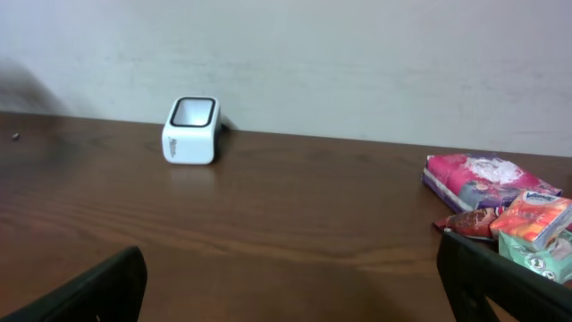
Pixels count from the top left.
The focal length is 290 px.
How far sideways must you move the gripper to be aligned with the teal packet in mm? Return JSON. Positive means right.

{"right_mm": 278}

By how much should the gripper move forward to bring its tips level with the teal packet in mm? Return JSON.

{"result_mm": 160}

